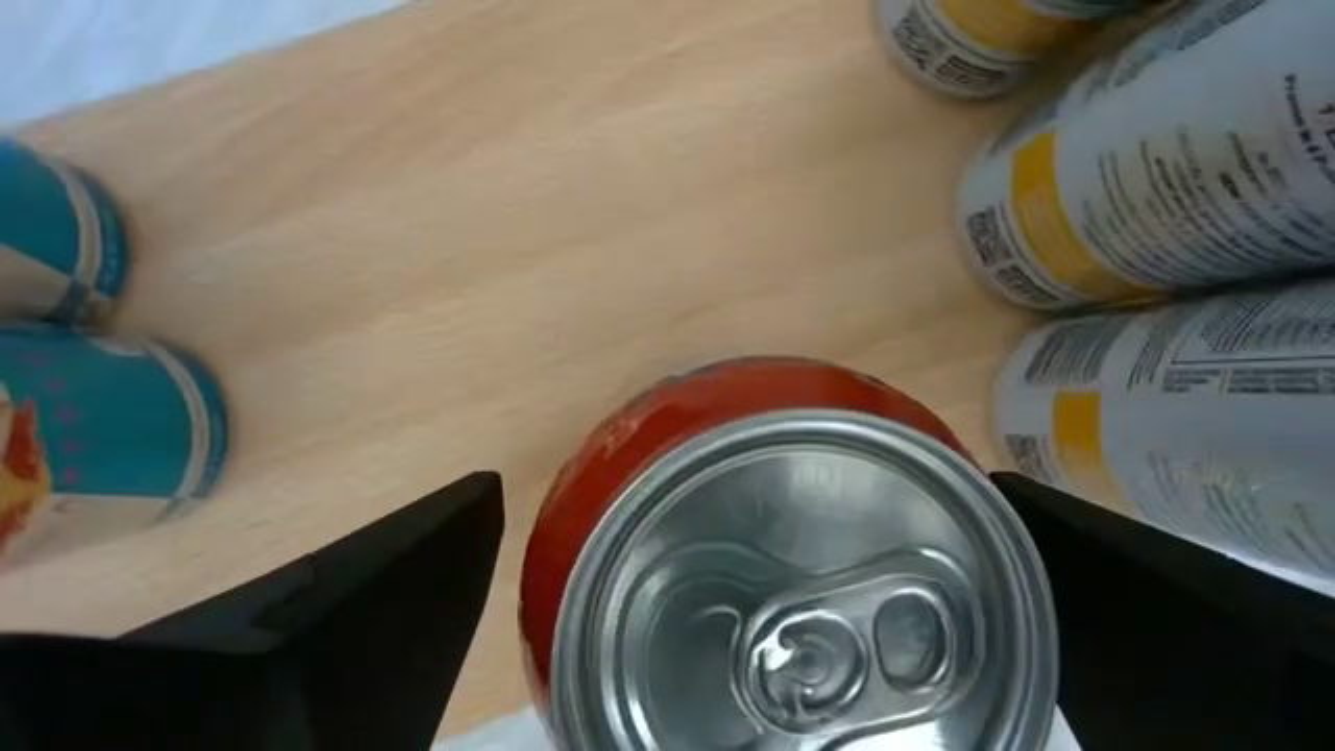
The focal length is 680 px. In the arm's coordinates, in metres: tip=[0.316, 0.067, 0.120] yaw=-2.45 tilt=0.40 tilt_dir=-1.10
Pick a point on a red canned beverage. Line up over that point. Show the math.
Red canned beverage: at (772, 564)
Where the gripper would land: (735, 499)
Error right in the picture ≈ -0.003 m
Error up in the picture ≈ -0.002 m
Picture right, in the arm's axes = (cos(yaw), sin(yaw)) = (cos(-2.45), sin(-2.45)) = (-0.770, -0.638)
Picture up, in the arm's axes = (-sin(yaw), cos(yaw)) = (0.638, -0.770)
Move = error right × picture right + error up × picture up = -0.003 × (-0.770, -0.638) + (-0.002) × (0.638, -0.770) = (0.001, 0.003) m
Target = tip + move = (0.316, 0.067) + (0.001, 0.003) = (0.317, 0.070) m
Distance to move = √(0.001² + 0.003²) = 0.003 m
Already lined up (within 0.02 m)? 0.003 < 0.02, so yes
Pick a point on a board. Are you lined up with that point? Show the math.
Board: at (524, 232)
Where the gripper would land: (735, 499)
Error right in the picture ≈ -0.044 m
Error up in the picture ≈ 0.064 m
Picture right, in the arm's axes = (cos(yaw), sin(yaw)) = (cos(-2.45), sin(-2.45)) = (-0.770, -0.638)
Picture up, in the arm's axes = (-sin(yaw), cos(yaw)) = (0.638, -0.770)
Move = error right × picture right + error up × picture up = -0.044 × (-0.770, -0.638) + 0.064 × (0.638, -0.770) = (0.075, -0.021) m
Target = tip + move = (0.316, 0.067) + (0.075, -0.021) = (0.391, 0.046) m
Distance to move = √(0.075² + (-0.021)²) = 0.078 m
Lined up (within 0.02 m)? 0.078 ≥ 0.02, so no
